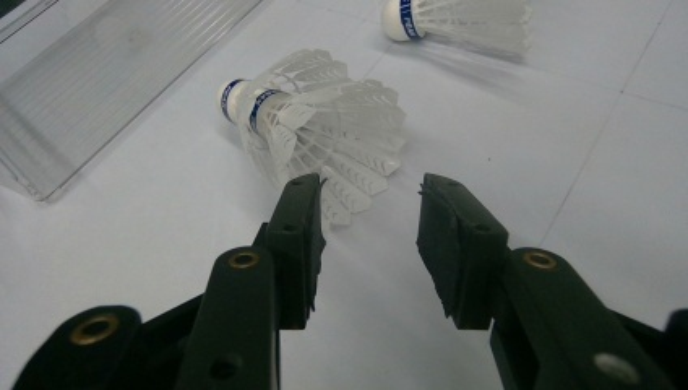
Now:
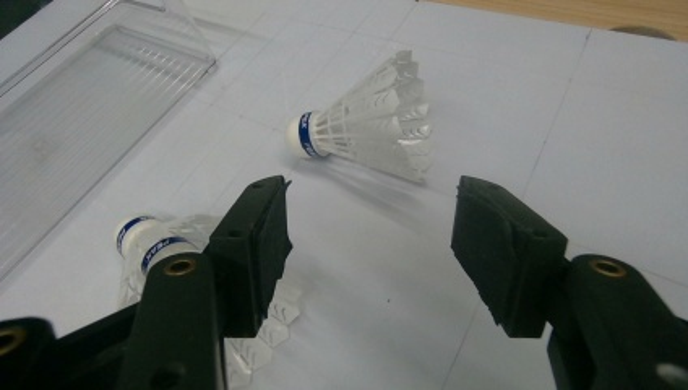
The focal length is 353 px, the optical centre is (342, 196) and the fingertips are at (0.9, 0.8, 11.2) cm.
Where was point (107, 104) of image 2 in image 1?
[195, 3]
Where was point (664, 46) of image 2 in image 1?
out of view
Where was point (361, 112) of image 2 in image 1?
out of view
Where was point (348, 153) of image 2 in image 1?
[446, 33]
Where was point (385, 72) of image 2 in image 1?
out of view
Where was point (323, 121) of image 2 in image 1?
[423, 2]
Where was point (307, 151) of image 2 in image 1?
[405, 28]
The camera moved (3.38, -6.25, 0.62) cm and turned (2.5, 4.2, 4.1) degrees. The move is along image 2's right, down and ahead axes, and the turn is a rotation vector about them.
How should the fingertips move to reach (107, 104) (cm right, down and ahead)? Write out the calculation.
In image 1: (195, 3)
Lens distortion: small
Without the rotation = (195, 3) rotated by (-2.5, -4.2, -4.1) degrees = (154, 28)
Disparity in y = 28 − 104 = -76 px
Pixels from centre = 28 − 196 = -168 px
Depth = (focal length × move down − pixels from centre × move ahead) / disparity = (353 × (-6.25) − (-168) × 0.62) / (-76) = (-2206.25 − (-104.16)) / (-76) = -2102.09 / (-76) = 27.7 cm
Right of the camera ≈ -18.6 cm
Down from the camera ≈ -7.3 cm
From the fingertips = (right, down, depth) − fingertips = (-18.6, -7.3, 27.7) − (0.9, 0.8, 11.2) = (-19.5, -8.1, 16.5) cm
Between the fingers? no
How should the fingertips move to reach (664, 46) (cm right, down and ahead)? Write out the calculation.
In image 1: out of view, so can't triangulate
Estimated depth ≈ 20.7 cm
Right of the camera = (x − centre x) × depth / focal length = (664 − 342) × 20.7 / 353 = 18.9 cm
Down from the camera = (y − centre y) × depth / focal length = (46 − 196) × 20.7 / 353 = -8.8 cm
From the fingertips = (right, down, depth) − fingertips = (18.9, -8.8, 20.7) − (0.9, 0.8, 11.2) = (18.0, -9.6, 9.5) cm
Between the fingers? no
